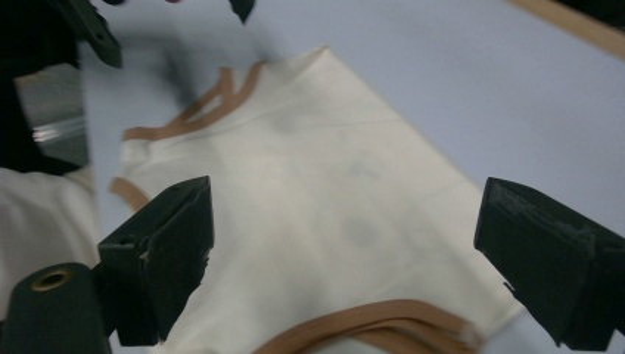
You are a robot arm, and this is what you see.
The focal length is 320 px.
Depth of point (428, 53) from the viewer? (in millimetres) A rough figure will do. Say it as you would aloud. Three hundred thirty-seven millimetres
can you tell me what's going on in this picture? a robot gripper's black fingers are held over a cream cloth item with brown strips, lying flat on a pale table.
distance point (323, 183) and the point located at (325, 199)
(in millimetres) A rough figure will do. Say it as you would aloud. Fourteen millimetres
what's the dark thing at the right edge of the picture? a black gripper finger
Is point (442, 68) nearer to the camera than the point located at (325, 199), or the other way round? The point located at (325, 199)
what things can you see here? a cream fabric item with brown strips, a pale table, black gripper fingers and some more off-white cloth at the left.
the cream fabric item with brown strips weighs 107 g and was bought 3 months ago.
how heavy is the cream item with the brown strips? 107 g
